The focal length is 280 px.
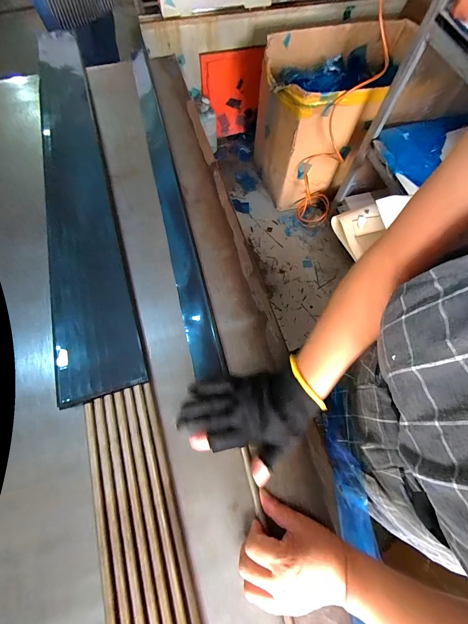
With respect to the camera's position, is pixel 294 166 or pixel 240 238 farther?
pixel 294 166

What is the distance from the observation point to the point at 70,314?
420 mm

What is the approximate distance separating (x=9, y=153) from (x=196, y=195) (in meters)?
0.440

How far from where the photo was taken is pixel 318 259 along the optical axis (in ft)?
4.557

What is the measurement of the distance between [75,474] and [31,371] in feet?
0.527

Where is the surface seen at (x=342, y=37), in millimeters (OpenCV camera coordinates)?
(469, -1186, 1188)

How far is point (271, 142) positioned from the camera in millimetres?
1257

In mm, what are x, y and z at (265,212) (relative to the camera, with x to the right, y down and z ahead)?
(169, -536, 1489)

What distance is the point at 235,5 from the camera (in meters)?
1.150

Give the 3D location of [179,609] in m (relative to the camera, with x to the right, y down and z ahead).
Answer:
(-0.061, 0.338, 0.313)

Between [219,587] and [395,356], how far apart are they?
333 millimetres

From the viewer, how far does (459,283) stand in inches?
6.82

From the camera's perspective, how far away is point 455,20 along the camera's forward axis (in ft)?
2.281

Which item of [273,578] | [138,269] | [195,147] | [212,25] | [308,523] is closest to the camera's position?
[273,578]

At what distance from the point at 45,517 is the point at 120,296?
302 mm

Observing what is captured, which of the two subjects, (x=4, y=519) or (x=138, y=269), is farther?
(x=138, y=269)

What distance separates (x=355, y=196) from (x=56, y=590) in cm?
155.5

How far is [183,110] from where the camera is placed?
24.03 inches

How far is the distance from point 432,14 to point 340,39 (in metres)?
0.623

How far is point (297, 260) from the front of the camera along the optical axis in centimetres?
139.0

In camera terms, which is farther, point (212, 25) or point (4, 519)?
point (212, 25)

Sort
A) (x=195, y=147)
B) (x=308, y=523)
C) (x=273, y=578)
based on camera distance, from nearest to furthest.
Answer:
(x=273, y=578) < (x=308, y=523) < (x=195, y=147)

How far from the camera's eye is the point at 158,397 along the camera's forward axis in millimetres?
387
